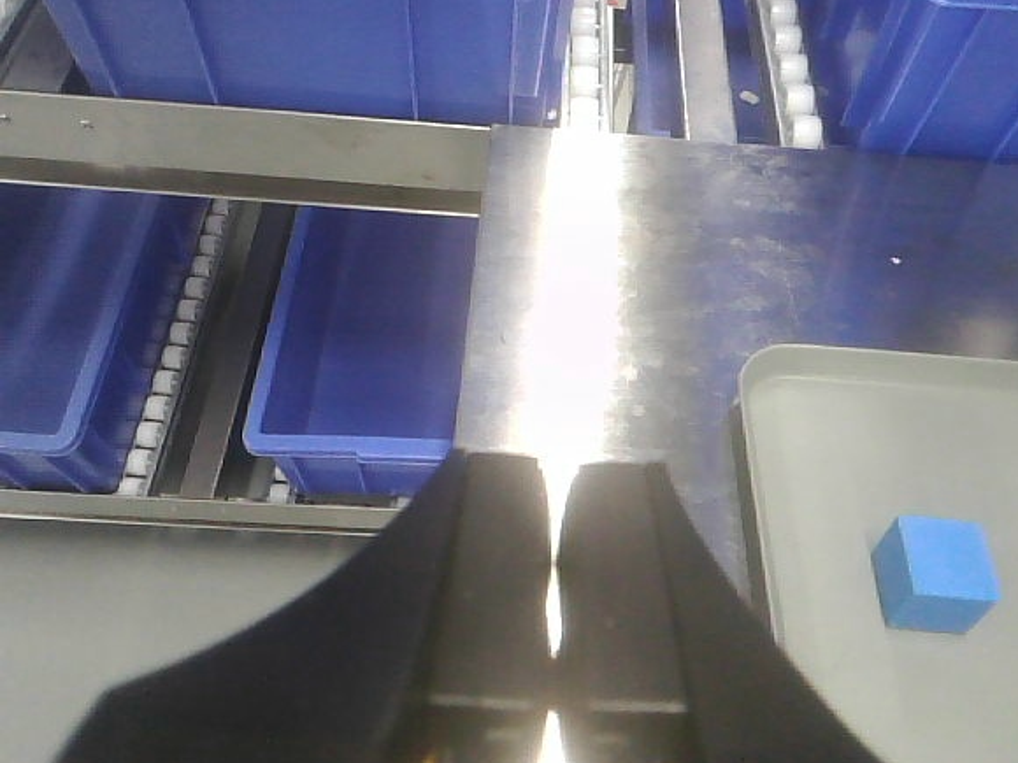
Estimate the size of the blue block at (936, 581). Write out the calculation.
Actual size ~ 4.5 cm
Endpoints: (936, 518), (936, 630)
Apparent size = 630 - 518 = 112 px
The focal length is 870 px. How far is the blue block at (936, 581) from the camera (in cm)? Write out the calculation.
Depth = focal length * actual size / apparent size = 870 * 4.5 / 112 = 35.0 cm
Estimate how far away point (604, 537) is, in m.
0.10
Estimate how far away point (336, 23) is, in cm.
51.0
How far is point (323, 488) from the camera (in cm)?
94.7
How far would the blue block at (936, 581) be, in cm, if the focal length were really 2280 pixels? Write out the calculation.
Depth = focal length * actual size / apparent size = 2280 * 4.5 / 112 = 91.6 cm
